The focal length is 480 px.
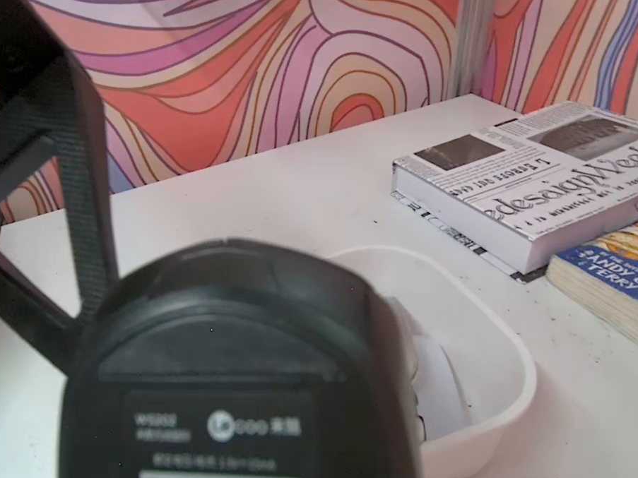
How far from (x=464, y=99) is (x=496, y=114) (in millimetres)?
67

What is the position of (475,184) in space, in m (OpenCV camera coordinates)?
(0.145, -0.046, 0.489)

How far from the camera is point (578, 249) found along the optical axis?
0.426m

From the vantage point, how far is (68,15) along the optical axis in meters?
0.563

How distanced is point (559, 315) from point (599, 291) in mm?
31

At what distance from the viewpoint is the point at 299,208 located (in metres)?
0.553

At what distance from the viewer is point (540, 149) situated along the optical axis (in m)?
0.539

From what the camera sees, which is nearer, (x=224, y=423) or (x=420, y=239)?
(x=224, y=423)

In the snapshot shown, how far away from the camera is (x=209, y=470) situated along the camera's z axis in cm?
5.7

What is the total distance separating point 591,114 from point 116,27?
0.570m

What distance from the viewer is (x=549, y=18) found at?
0.704 metres

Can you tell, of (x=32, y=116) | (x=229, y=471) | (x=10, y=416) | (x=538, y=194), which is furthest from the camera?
(x=538, y=194)

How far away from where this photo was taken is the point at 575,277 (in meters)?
0.407

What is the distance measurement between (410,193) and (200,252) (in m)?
0.491

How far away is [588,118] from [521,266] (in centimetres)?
24.7

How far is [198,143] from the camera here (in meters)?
0.698

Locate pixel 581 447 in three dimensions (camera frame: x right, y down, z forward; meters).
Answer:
(0.158, 0.121, 0.305)

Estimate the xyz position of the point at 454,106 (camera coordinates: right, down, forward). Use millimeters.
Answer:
(197, -182, 773)

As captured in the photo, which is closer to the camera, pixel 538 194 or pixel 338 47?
pixel 538 194

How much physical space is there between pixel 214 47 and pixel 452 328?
491 millimetres

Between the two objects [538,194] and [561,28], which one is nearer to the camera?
[538,194]

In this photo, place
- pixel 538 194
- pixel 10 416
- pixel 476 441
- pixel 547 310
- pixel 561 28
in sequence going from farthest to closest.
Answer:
pixel 561 28
pixel 538 194
pixel 547 310
pixel 10 416
pixel 476 441

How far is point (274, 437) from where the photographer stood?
5.7 centimetres
